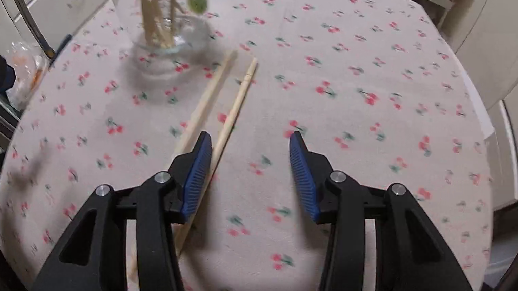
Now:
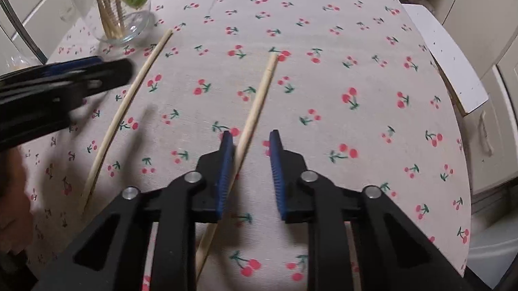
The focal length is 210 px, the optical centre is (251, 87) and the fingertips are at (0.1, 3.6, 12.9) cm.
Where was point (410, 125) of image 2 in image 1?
[450, 166]
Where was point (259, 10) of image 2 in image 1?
[334, 40]
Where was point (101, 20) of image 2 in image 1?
[143, 19]
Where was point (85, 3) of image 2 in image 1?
out of view
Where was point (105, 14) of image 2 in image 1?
[150, 12]
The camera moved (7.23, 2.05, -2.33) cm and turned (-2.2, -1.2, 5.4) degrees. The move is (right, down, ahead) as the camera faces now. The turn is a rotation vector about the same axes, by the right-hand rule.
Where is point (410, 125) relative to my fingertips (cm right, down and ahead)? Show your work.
Match in image 1: (450, 166)
Lens distortion: too large to triangulate
Depth ≈ 12.0 cm
Right of the camera ≈ 11.7 cm
Down from the camera ≈ 2.8 cm
Offset = (right, down, depth) - fingertips = (11.7, 2.8, 12.0) - (0.1, 3.6, 12.9) = (11.6, -0.8, -0.9) cm
Between the fingers? no
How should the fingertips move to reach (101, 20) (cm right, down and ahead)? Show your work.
Match in image 1: (143, 19)
Lens distortion: too large to triangulate
Depth ≈ 16.7 cm
Right of the camera ≈ -15.5 cm
Down from the camera ≈ -6.9 cm
Offset = (right, down, depth) - fingertips = (-15.5, -6.9, 16.7) - (0.1, 3.6, 12.9) = (-15.6, -10.5, 3.8) cm
Between the fingers? no
